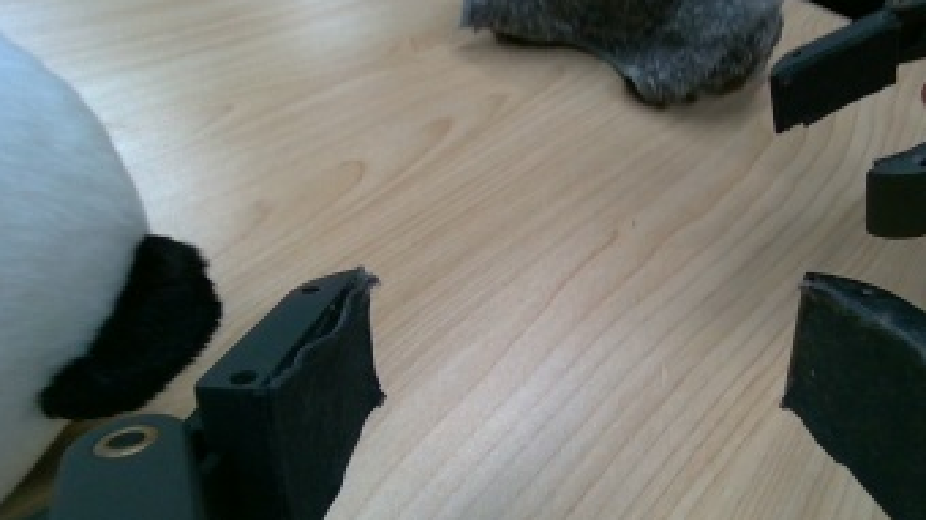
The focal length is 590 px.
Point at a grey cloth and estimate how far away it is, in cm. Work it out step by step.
Pixel: (684, 28)
Endpoints: (518, 38), (777, 38)
Span in the image = 777 - 518 = 259 px
True span ≈ 13.0 cm
Depth = focal length * true span / span in the image = 590 * 13.0 / 259 = 29.6 cm
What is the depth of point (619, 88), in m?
0.306
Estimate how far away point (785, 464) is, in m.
0.174
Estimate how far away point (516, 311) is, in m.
0.196
